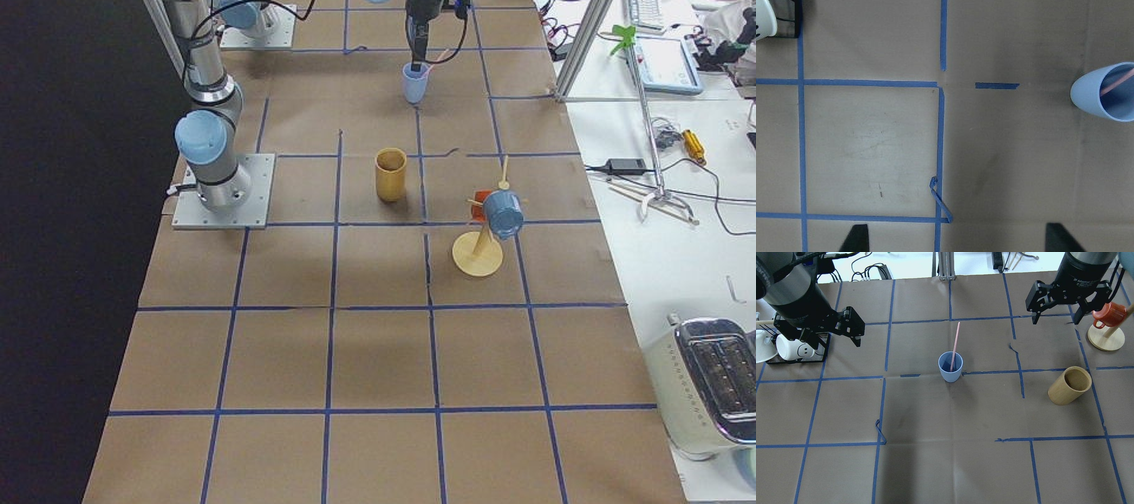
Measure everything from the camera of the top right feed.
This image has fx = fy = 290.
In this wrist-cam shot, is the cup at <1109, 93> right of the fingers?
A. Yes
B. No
A
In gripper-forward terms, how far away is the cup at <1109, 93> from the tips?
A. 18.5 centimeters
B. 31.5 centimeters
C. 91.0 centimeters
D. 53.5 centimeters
B
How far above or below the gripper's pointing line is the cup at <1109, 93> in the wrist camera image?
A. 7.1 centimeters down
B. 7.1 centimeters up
B
